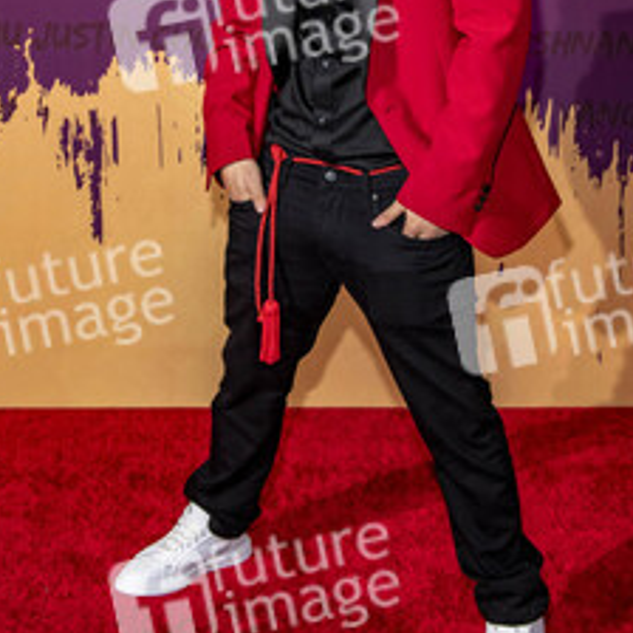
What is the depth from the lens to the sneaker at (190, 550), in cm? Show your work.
Edge pixels: (119, 594), (205, 512)
True size across the view ≈ 22.9 cm
Apparent size = √((205 − 119)² + (594 − 512)²) = 119 px
Focal length ≈ 1260 px
Distance = focal length × true size ÷ apparent size = 1260 × 22.9 ÷ 119 = 242.5 cm
